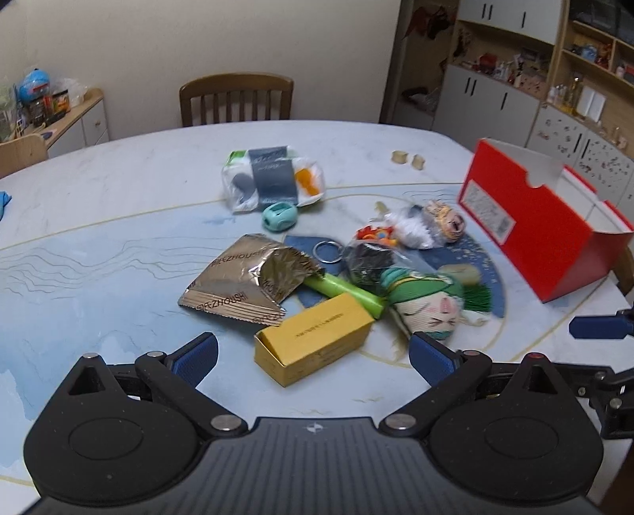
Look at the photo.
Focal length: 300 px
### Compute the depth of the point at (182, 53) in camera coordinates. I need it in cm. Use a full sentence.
The depth of the point at (182, 53) is 84.6 centimeters.

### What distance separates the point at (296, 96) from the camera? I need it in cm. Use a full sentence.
The point at (296, 96) appears at a camera distance of 116.8 centimeters.

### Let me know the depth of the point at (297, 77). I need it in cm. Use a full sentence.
The range from the camera to the point at (297, 77) is 110.5 centimeters.

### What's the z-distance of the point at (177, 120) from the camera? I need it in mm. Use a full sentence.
The z-distance from the camera to the point at (177, 120) is 1030 millimeters.

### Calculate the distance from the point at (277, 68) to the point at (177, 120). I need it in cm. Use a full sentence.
From the point at (277, 68) to the point at (177, 120) it is 47.0 centimeters.

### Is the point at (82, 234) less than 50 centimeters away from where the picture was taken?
yep

